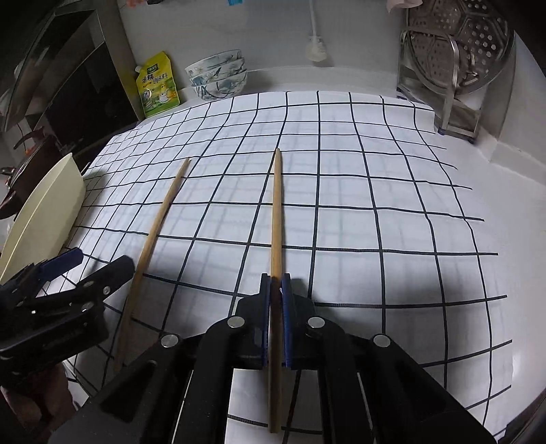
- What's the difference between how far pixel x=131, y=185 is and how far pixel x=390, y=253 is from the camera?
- About 4.1 inches
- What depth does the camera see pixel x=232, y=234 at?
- About 6.3 inches
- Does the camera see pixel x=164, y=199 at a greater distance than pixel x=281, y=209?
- Yep
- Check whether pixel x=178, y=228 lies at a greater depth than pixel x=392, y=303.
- Yep
